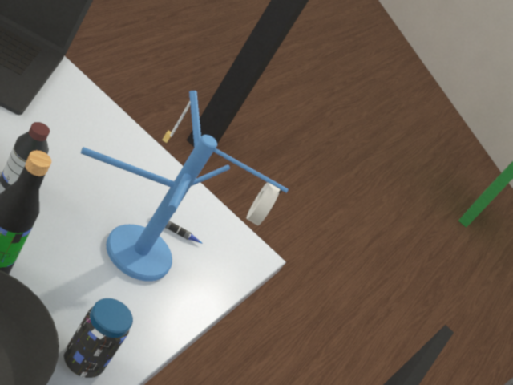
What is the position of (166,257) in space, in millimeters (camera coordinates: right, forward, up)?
(-152, 1408, -109)

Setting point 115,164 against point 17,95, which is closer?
point 115,164

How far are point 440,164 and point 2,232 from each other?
305.0 centimetres

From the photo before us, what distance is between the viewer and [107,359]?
3.791 ft

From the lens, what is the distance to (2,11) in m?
1.644

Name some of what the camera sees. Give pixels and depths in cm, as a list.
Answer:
- marker [181,232]: 147.4 cm

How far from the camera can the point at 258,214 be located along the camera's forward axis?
121.6 cm

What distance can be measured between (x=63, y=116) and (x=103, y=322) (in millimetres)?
564

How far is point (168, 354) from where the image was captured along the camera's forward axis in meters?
1.283

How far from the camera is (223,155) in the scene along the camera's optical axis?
1.242m

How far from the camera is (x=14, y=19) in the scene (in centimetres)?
164.9

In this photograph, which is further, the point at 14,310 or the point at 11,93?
the point at 11,93

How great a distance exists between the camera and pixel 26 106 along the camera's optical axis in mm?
1507

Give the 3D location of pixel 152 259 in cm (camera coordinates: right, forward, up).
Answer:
(-17.2, 138.8, -11.1)

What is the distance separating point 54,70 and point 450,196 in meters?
2.500

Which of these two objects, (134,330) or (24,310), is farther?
(134,330)

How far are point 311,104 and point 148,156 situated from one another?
2197 mm

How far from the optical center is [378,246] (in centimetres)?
320.2
